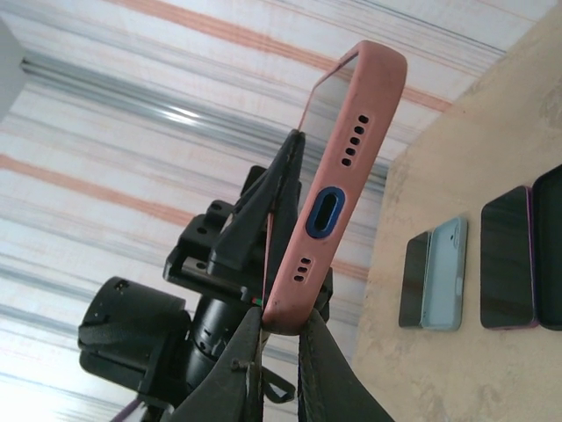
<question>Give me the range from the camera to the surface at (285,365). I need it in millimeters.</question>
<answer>752 millimeters.</answer>
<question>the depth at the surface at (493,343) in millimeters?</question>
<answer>351 millimeters.</answer>
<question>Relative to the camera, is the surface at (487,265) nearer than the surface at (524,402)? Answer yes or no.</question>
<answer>No.</answer>
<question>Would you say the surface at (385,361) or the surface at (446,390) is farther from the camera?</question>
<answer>The surface at (385,361).</answer>
